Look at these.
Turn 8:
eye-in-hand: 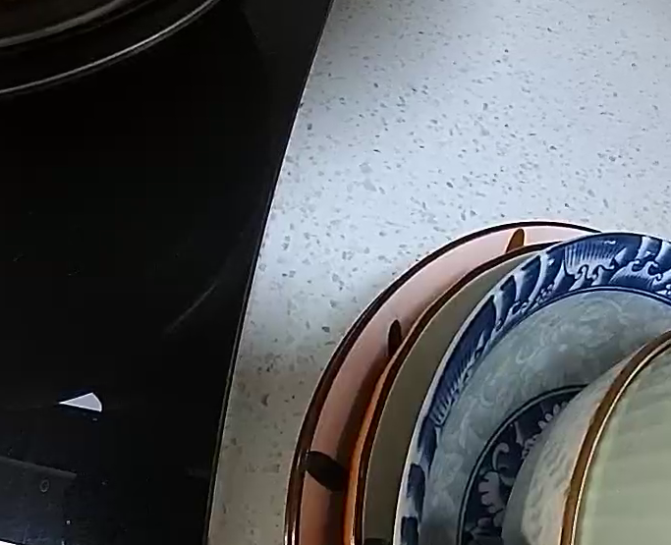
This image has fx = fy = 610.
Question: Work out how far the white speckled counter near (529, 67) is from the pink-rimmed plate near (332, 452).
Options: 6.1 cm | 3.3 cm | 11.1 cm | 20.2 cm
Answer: 20.2 cm

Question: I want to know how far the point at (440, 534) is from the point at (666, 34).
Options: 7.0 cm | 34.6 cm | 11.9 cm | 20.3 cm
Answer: 34.6 cm

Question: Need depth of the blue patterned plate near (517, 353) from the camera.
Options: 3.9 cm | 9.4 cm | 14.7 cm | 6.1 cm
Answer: 14.7 cm

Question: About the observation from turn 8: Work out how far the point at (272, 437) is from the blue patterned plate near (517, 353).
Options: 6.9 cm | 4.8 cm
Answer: 6.9 cm

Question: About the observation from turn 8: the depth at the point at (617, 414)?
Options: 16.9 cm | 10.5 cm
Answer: 10.5 cm

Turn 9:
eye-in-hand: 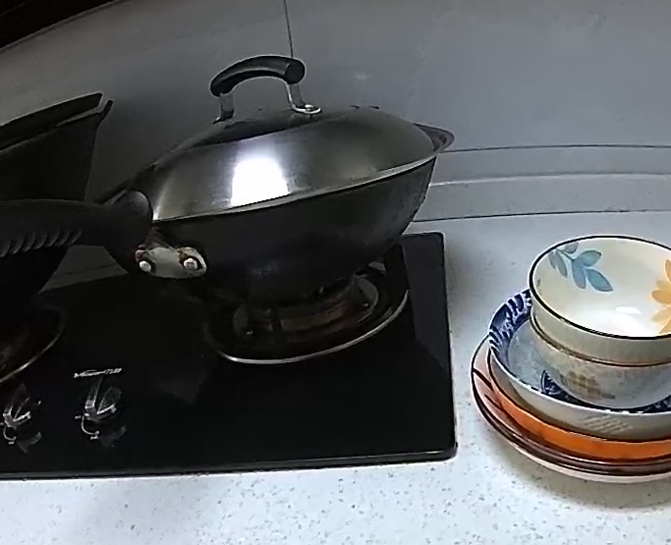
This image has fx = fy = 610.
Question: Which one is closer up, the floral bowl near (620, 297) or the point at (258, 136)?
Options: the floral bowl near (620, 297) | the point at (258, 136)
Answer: the floral bowl near (620, 297)

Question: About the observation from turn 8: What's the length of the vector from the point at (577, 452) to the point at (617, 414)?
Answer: 1.1 cm

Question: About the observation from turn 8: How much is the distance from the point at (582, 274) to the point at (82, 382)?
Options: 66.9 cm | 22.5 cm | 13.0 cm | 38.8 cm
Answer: 13.0 cm

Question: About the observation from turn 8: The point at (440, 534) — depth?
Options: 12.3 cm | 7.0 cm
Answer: 12.3 cm

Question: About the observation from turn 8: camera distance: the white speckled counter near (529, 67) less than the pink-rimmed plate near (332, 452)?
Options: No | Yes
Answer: No

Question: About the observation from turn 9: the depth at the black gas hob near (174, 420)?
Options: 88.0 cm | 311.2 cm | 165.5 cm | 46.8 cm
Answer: 46.8 cm

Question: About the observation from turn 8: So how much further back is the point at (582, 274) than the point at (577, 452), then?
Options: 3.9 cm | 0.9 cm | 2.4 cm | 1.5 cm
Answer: 3.9 cm

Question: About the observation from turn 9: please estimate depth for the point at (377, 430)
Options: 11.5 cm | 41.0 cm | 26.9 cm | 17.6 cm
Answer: 41.0 cm

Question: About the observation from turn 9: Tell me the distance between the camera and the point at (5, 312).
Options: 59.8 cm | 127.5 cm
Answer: 59.8 cm

